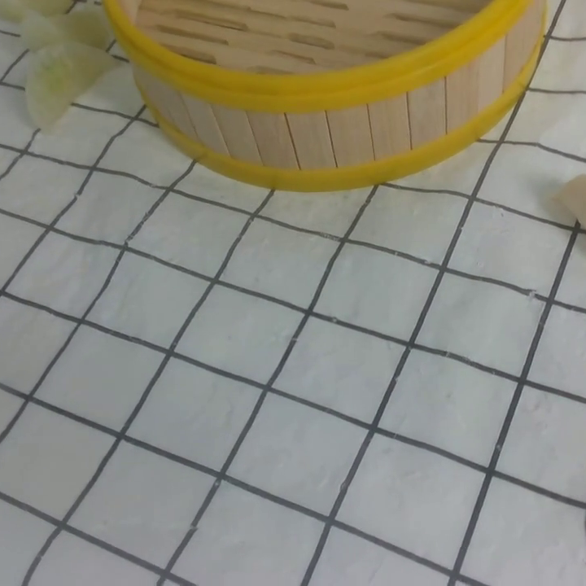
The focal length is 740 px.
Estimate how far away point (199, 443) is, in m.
0.300
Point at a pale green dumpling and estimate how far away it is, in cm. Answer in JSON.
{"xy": [70, 63], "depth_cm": 42.5}
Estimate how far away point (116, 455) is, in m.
0.302
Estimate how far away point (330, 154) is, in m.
0.341
